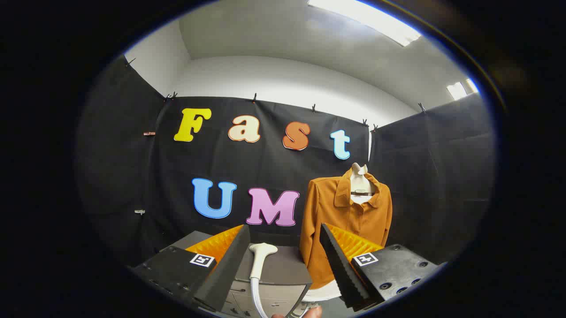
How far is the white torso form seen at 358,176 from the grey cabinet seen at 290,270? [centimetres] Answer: 48.9 cm.
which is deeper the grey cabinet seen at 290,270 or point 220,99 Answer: Point 220,99.
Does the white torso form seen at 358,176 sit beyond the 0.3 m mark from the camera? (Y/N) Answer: Y.
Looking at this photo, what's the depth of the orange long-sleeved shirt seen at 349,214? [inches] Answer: 18.3 in.
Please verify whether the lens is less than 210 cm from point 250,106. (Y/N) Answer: Y.
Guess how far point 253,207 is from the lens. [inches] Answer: 36.8 in.
